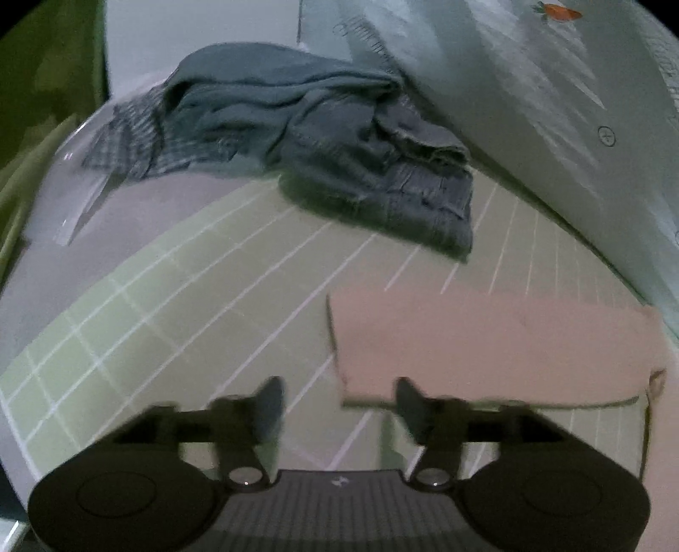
camera range to the spot at pixel (395, 328)	0.220m
camera range to the spot at pixel (212, 125)	0.263m
camera range to the spot at pixel (184, 343)	0.183m
camera range to the spot at pixel (452, 377)	0.204m
camera range to the spot at pixel (330, 114)	0.271m
camera range to the spot at pixel (160, 62)	0.301m
the spot at pixel (160, 62)–the spot at pixel (452, 377) distance	0.536m
